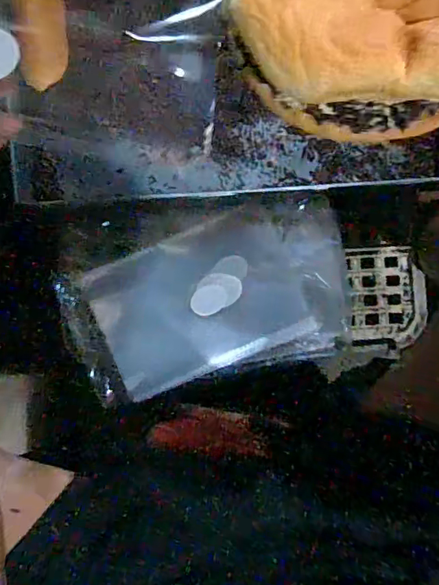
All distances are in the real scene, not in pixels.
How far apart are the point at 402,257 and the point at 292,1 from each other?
41.3 cm

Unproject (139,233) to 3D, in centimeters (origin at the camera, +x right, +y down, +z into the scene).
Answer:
(-8.8, -6.5, 52.9)

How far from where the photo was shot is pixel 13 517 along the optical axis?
0.382 meters

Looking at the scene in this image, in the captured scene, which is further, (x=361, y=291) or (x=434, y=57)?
(x=361, y=291)

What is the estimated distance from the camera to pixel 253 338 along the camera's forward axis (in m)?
0.547

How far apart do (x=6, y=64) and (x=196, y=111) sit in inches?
8.06

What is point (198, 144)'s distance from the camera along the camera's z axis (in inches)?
21.46

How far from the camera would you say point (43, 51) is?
18.56 inches

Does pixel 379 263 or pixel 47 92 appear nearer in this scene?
pixel 47 92

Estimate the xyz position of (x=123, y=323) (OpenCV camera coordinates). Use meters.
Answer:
(-0.104, 0.033, 0.526)

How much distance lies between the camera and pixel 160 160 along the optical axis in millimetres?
538

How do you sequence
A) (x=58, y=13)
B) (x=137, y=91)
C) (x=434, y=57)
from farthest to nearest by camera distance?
(x=137, y=91)
(x=58, y=13)
(x=434, y=57)

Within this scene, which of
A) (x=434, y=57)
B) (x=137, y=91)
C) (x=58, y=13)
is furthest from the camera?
(x=137, y=91)

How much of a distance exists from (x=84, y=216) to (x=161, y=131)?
0.131 m

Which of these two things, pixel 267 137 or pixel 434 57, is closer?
pixel 434 57

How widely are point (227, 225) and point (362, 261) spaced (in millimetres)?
158

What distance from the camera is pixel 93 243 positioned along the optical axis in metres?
0.513

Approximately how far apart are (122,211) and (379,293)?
298mm

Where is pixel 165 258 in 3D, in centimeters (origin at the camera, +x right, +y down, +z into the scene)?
(-6.0, -3.8, 53.4)

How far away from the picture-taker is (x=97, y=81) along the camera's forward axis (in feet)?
1.673

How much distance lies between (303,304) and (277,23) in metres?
0.370

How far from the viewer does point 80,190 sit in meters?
0.505

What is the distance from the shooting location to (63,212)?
49.6cm
